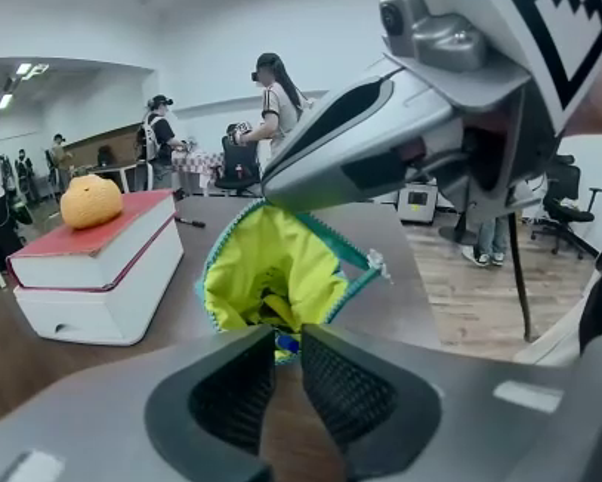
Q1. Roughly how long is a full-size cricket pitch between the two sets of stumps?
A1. About 20 metres (22 yards)

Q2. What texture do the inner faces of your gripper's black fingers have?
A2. A fine, bumpy grid

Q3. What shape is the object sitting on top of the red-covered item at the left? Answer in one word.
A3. Round

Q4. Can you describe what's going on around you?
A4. I'm at a dark table with an open, yellow-lined pouch in front of my gripper, and another grey gripper reaches in from the upper right. To the left, a round orange object rests on a red and white stack. Behind the table, several people are standing in a large white-walled room with office chairs.

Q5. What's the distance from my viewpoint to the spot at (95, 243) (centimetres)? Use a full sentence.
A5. The spot at (95, 243) has a depth from the camera of 19.2 centimeters.

